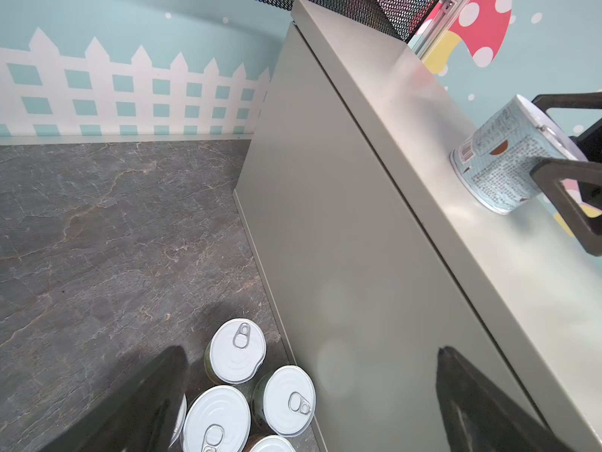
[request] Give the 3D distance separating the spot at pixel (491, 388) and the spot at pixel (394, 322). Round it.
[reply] about 0.17m
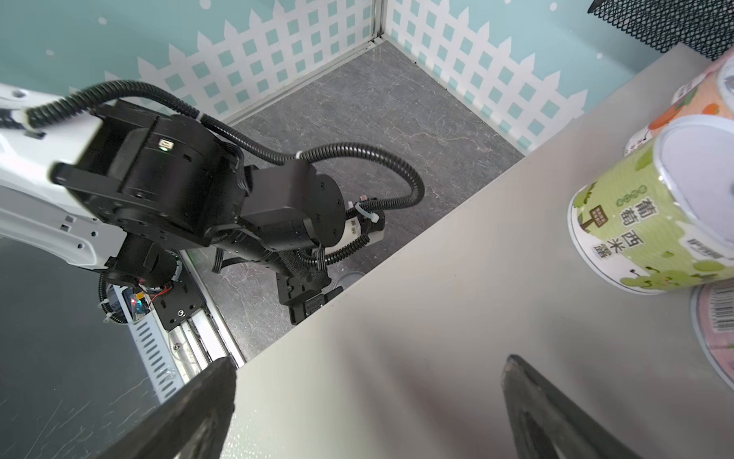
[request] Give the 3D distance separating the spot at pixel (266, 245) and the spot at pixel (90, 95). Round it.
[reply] about 0.15m
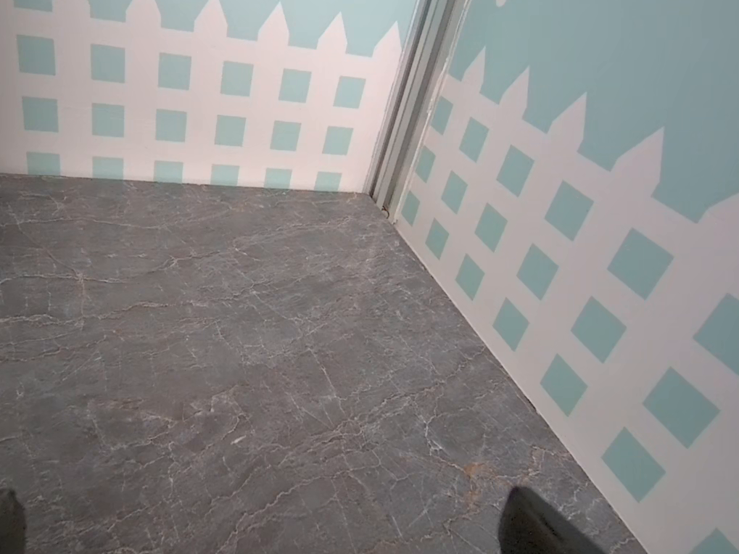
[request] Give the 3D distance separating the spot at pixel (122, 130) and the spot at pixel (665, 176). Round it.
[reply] about 0.42m
